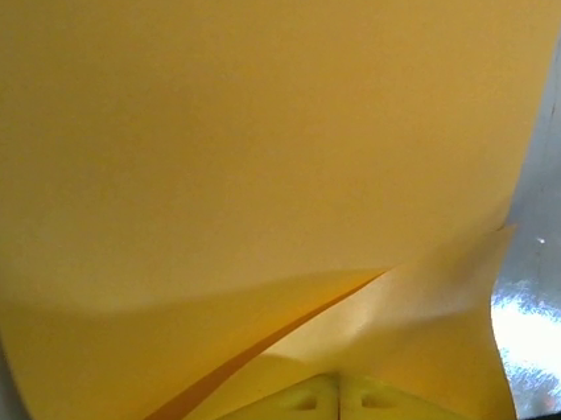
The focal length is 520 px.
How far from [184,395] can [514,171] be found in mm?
87

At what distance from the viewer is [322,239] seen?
0.08 metres

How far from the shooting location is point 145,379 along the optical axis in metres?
0.06

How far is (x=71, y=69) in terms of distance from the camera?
47mm

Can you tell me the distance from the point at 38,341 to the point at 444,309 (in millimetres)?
81

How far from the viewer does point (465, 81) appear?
0.09 meters

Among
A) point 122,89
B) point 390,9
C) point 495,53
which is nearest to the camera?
point 122,89

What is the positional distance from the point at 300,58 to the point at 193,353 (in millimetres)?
39

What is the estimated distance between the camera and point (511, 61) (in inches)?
3.82

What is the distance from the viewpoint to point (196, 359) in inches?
2.66

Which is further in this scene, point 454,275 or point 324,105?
point 454,275

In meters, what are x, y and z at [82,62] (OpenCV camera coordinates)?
(-0.017, -0.013, 0.047)

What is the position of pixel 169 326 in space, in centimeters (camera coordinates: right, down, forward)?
(-1.3, 1.4, 6.3)

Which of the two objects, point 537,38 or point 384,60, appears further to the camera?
point 537,38

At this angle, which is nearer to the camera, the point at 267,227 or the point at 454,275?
the point at 267,227

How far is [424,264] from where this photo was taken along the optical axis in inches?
3.89

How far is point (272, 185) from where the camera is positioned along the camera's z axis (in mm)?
66

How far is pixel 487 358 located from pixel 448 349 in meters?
0.01

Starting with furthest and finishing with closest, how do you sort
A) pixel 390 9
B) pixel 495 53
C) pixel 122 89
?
pixel 495 53, pixel 390 9, pixel 122 89

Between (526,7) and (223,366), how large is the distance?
0.08 metres

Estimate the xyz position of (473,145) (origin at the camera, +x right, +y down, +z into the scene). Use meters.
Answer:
(0.037, -0.012, 0.097)

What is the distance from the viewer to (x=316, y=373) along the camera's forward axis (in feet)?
0.28

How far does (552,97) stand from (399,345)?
7.2cm
